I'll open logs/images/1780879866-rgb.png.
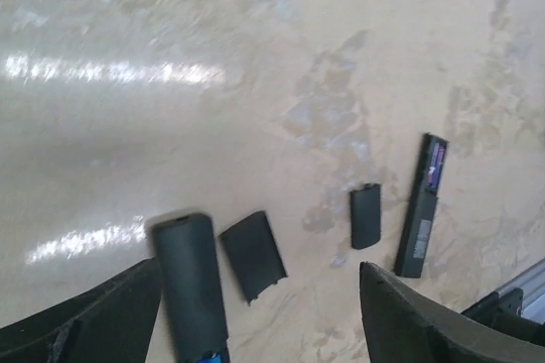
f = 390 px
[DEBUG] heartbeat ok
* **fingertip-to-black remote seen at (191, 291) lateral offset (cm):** left by 5
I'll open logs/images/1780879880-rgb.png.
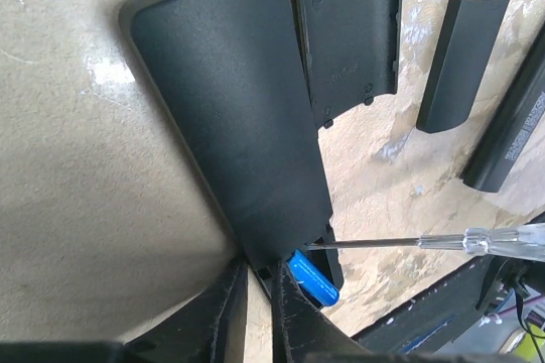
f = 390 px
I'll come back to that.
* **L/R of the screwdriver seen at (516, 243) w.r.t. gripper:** right
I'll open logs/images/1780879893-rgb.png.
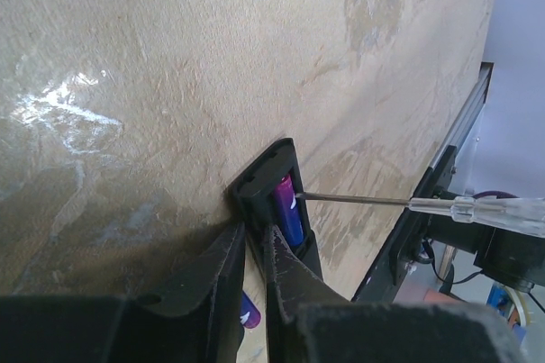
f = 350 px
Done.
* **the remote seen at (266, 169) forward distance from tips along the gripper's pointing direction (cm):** 2
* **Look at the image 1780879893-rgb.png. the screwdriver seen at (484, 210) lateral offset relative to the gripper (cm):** right by 8
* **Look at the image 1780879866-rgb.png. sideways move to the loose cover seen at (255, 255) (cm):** left by 1
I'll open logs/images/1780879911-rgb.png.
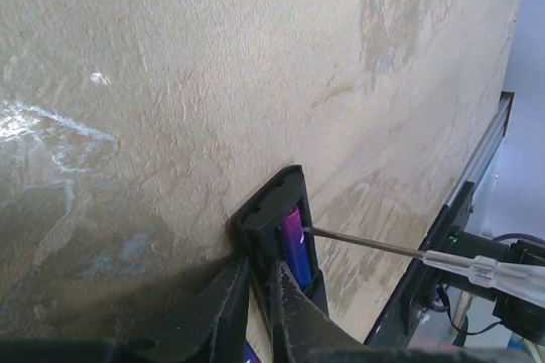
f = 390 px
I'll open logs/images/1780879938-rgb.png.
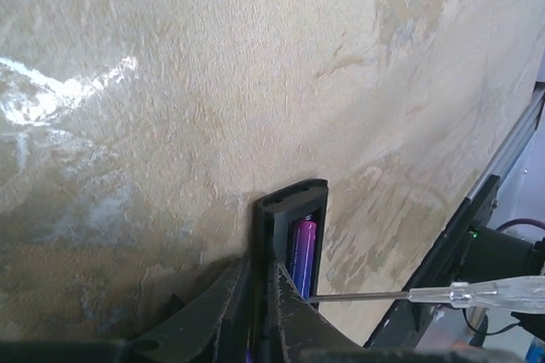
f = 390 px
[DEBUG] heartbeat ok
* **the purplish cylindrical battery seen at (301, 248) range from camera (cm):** 16
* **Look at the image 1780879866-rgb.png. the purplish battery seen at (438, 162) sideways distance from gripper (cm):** right by 18
